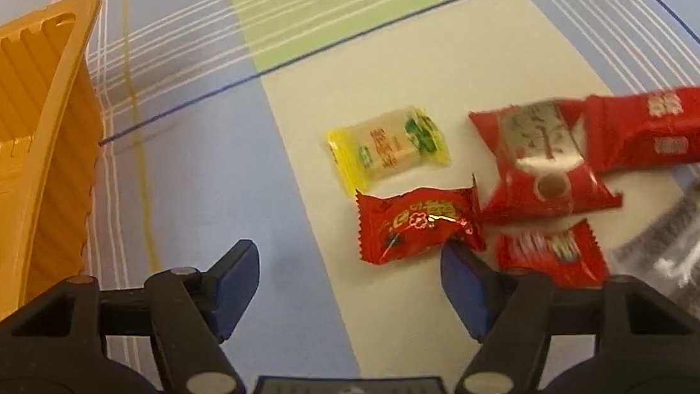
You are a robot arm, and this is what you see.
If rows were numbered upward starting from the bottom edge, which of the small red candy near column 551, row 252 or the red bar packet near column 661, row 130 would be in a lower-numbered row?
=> the small red candy
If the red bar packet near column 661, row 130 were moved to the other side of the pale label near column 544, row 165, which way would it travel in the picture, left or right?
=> left
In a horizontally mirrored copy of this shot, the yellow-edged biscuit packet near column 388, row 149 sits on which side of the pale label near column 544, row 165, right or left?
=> right
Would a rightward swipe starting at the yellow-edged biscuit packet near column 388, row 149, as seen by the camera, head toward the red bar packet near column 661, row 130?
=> yes
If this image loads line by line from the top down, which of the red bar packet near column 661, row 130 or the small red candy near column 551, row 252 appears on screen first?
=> the red bar packet
